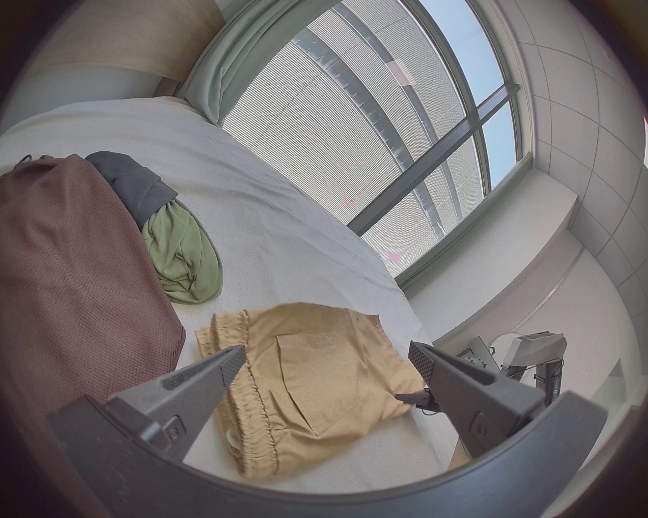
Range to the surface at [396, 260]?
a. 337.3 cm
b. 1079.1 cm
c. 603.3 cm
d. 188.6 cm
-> d. 188.6 cm
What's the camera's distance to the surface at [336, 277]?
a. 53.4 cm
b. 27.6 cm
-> a. 53.4 cm
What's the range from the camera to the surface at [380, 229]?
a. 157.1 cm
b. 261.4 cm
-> a. 157.1 cm
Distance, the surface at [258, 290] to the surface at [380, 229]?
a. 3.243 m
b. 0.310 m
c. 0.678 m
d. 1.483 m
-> d. 1.483 m
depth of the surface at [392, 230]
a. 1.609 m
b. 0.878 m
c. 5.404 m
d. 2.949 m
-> a. 1.609 m
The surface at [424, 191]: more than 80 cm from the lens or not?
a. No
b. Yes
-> b. Yes
